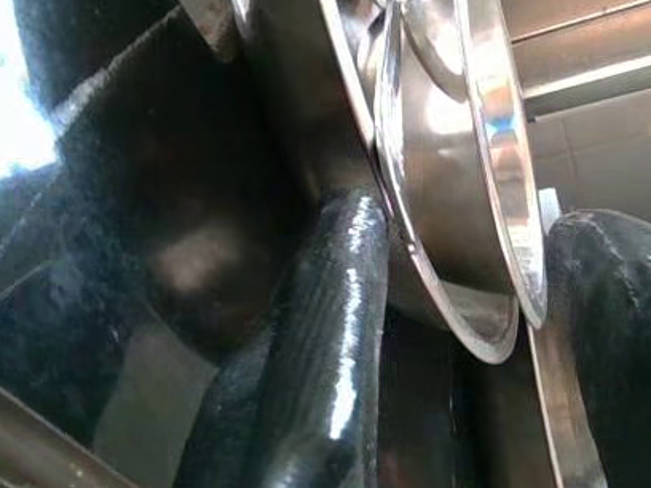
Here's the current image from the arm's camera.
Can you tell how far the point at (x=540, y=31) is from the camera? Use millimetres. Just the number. 346
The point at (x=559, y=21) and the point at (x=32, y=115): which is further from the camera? point at (x=559, y=21)
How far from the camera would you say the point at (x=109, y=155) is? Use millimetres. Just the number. 88
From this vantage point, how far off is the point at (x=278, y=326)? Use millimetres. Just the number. 66
